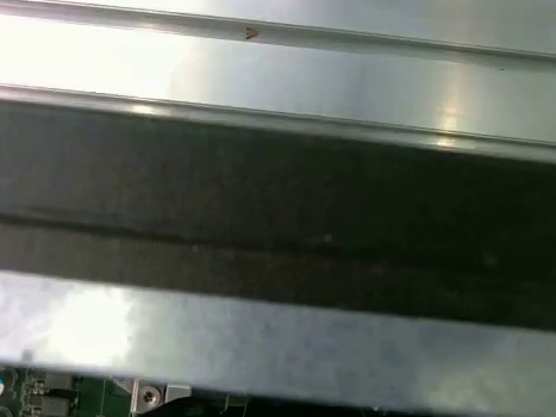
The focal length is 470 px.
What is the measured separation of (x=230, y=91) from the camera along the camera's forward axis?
209 mm

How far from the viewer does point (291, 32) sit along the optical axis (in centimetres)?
21.3

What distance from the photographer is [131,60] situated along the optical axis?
0.21 meters

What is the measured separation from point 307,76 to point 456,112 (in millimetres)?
69

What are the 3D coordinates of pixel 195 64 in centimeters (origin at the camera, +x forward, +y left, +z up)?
(20.9, 3.7, 6.5)

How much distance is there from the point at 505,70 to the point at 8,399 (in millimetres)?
249

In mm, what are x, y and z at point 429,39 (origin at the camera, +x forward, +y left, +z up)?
(212, -68, 76)

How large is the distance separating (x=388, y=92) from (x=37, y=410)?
0.19 metres

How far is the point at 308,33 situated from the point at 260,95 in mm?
37

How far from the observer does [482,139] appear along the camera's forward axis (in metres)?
0.21

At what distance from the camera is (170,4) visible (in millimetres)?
208

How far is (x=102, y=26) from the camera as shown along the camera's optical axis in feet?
0.68

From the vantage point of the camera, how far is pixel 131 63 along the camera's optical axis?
0.680 ft

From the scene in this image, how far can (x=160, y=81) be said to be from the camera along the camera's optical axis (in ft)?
0.68

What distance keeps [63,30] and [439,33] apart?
17.1 cm

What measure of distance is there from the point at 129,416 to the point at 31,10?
0.18 metres

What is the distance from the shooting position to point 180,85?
0.684 feet

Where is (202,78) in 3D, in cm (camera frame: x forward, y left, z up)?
(20.9, 3.4, 5.9)
